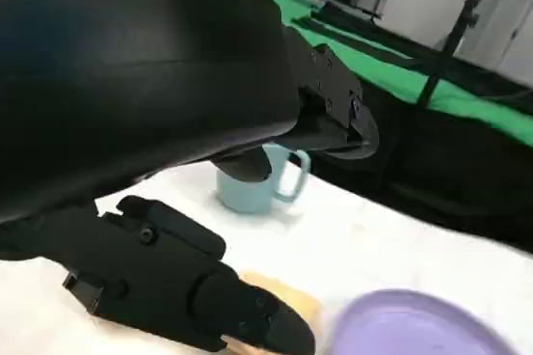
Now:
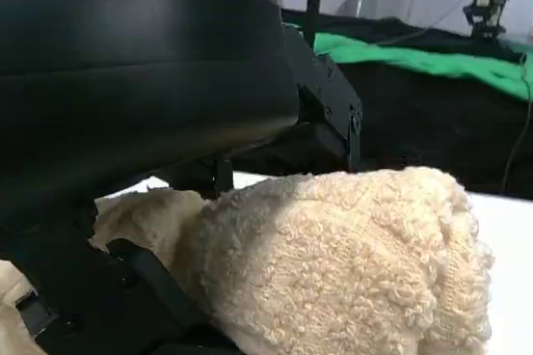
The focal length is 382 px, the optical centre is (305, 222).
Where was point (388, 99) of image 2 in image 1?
[482, 154]
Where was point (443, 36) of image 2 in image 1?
out of view
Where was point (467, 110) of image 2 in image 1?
out of view
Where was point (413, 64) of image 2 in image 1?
[512, 131]
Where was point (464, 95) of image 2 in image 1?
out of view
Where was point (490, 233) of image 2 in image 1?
out of view
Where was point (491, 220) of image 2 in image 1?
out of view
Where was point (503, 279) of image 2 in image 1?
out of view
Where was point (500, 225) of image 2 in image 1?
out of view
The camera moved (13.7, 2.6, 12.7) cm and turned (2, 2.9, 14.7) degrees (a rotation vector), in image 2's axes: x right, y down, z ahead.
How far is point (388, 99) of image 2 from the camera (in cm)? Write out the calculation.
Same point in image 1: (482, 154)
Lens distortion: small
Without the rotation = (482, 154) rotated by (-2, -2.9, -14.7) degrees = (438, 130)
Shift in x = 438 - 388 = 50 px
Pixels from centre = 438 - 305 = 133 px
Depth = (focal length * move right - pixels from centre * move ahead) / shift = (382 * 13.7 - 133 * 12.7) / 50 = (5233.4 - 1689.1) / 50 = 3544.3 / 50 = 70.9 cm
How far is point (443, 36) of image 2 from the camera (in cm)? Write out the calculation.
Same point in image 1: out of view, so can't triangulate
Depth ≈ 96.6 cm
